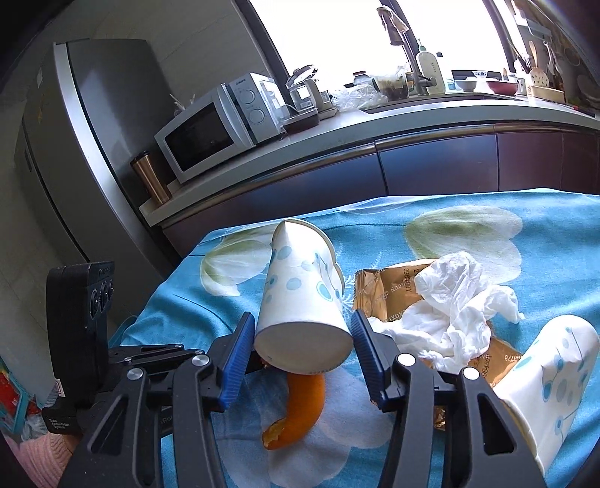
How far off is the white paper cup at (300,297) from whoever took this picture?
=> 11.1 cm
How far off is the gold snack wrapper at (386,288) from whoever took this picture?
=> 15.8 cm
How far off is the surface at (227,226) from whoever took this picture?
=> 64.5 cm
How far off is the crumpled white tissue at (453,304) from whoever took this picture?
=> 11.0 cm
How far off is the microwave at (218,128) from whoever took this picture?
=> 62.1 cm
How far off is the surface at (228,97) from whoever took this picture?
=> 54.9 cm
